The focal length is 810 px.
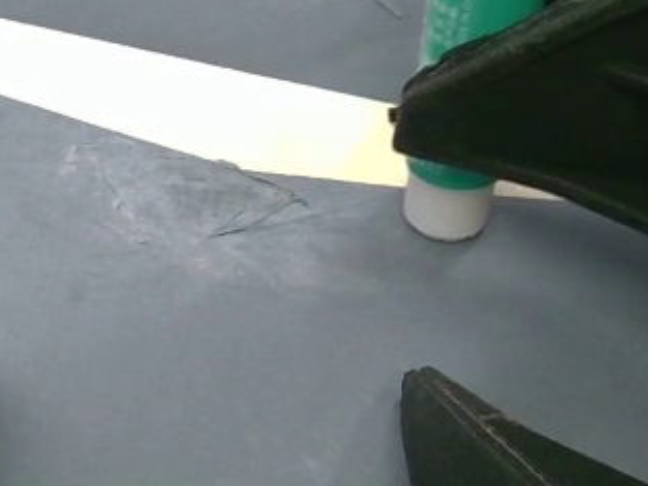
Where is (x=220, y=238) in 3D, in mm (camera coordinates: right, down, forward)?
(-22, -1, 170)

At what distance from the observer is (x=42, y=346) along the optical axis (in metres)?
0.152

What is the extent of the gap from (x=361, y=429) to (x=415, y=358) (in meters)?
0.018

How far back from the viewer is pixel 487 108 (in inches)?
5.59

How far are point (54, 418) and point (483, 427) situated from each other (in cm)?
7.8

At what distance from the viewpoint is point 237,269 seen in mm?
167

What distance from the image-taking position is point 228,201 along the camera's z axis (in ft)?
0.576

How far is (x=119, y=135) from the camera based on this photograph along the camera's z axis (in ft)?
0.598

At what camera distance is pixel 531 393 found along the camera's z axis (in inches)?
6.25

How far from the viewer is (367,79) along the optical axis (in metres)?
0.196

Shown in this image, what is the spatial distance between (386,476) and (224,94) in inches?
3.78

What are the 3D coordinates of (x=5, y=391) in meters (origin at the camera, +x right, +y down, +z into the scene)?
(-0.060, 0.028, 0.146)

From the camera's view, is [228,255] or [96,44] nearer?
[228,255]

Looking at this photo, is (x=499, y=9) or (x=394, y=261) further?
(x=394, y=261)

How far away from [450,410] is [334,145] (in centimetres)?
8.2

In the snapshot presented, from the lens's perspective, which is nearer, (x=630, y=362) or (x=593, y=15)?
(x=593, y=15)

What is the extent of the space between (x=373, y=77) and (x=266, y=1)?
0.031 m

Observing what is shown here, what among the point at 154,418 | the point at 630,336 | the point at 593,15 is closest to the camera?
the point at 593,15

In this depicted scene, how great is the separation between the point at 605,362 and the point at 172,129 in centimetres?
10.4

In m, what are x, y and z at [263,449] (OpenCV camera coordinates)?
(-0.011, 0.038, 0.146)

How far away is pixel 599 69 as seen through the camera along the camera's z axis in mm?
132

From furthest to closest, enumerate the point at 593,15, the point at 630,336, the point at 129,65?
the point at 129,65 → the point at 630,336 → the point at 593,15

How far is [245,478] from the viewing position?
0.143 meters
